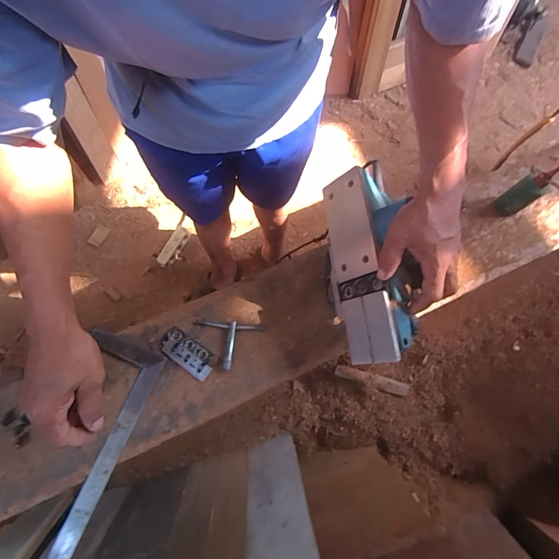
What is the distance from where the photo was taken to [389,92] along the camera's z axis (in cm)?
160.5

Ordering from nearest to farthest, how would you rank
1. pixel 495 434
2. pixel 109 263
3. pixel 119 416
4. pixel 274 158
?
pixel 119 416 → pixel 274 158 → pixel 495 434 → pixel 109 263

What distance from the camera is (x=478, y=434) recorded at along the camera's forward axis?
836mm

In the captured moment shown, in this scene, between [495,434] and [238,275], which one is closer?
[495,434]

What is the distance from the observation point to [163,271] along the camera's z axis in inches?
47.74

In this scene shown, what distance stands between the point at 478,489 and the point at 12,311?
1491mm

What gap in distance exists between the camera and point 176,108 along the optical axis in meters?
0.497

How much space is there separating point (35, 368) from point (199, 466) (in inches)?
26.87

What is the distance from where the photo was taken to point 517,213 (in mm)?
643

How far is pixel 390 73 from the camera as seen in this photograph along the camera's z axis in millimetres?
1536

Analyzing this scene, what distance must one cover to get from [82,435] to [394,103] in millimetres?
1730

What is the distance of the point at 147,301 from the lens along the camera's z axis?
3.866 feet

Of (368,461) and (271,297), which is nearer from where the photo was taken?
(271,297)

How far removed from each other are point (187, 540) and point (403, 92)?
5.985 feet

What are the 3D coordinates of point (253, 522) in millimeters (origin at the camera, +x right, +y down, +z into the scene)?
(-52, 468, 642)

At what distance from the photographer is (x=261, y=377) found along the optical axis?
521 mm

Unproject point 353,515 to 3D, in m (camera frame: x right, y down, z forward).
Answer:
(0.148, 0.480, 0.692)

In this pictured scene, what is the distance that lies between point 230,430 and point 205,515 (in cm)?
23.7

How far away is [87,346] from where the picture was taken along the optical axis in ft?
1.150

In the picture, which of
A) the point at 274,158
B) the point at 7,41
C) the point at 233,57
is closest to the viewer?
the point at 7,41

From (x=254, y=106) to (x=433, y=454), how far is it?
868 mm

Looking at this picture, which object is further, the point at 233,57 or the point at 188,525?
the point at 188,525

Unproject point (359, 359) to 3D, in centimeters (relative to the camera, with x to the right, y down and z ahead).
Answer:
(10.8, 11.1, 47.6)
